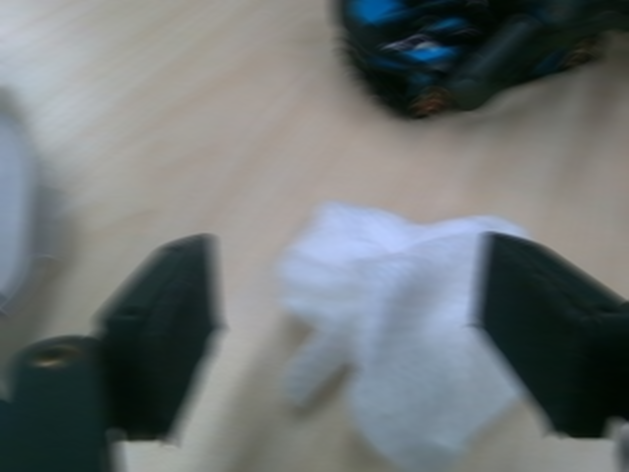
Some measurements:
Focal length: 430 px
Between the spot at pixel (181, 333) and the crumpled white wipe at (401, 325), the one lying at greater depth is the crumpled white wipe at (401, 325).
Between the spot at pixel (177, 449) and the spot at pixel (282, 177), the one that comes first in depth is the spot at pixel (177, 449).
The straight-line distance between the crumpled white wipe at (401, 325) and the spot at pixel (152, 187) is 11 cm.
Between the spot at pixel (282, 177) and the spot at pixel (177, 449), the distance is 11 cm.
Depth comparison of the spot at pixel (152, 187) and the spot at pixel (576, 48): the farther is the spot at pixel (576, 48).
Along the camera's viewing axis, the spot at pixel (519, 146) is 20 cm out.
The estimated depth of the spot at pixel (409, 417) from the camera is 10 cm.
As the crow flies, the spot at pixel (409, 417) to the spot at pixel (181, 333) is 5 cm.
